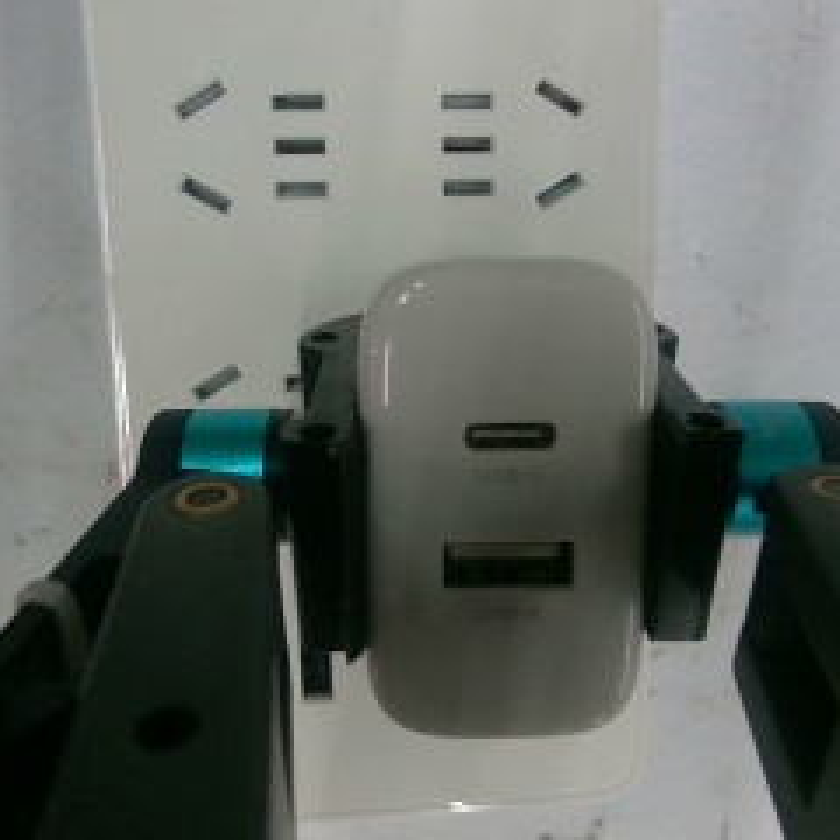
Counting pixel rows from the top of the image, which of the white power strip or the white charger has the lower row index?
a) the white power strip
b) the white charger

a

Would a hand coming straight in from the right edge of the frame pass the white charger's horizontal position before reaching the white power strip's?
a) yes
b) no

a

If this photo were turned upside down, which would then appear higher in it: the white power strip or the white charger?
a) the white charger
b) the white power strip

a

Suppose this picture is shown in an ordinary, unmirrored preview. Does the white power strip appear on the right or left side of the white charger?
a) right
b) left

b

